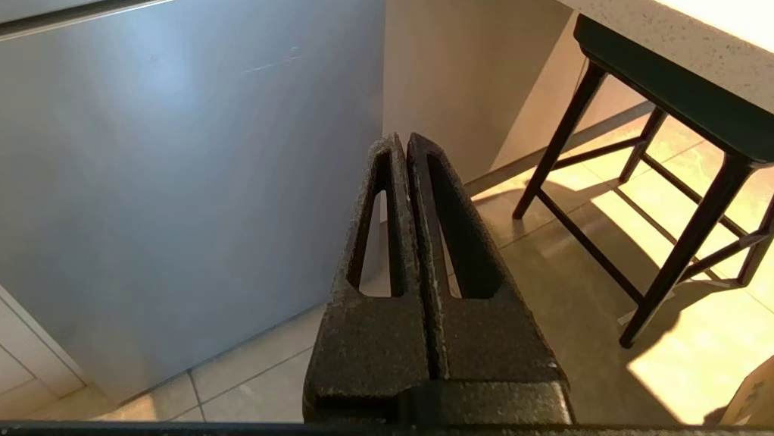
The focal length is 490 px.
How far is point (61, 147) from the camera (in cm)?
59.4
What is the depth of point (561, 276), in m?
1.225
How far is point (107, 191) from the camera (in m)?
0.664
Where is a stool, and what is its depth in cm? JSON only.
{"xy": [680, 110], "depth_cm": 75.9}
